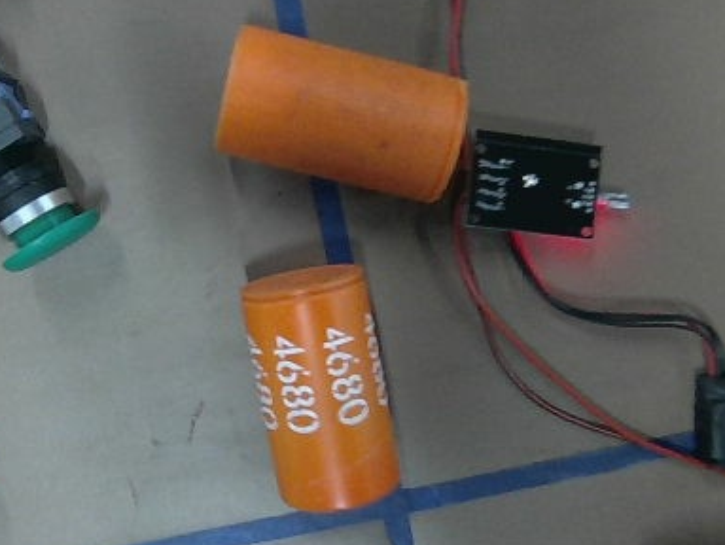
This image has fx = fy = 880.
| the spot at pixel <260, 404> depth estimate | 34.6 centimetres |
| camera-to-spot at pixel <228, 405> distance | 34.4 centimetres |
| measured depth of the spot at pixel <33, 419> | 33.5 centimetres |
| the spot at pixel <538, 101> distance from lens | 34.2 centimetres |
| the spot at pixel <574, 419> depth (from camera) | 36.1 centimetres |
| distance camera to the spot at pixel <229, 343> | 34.1 centimetres |
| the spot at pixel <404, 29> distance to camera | 33.2 centimetres |
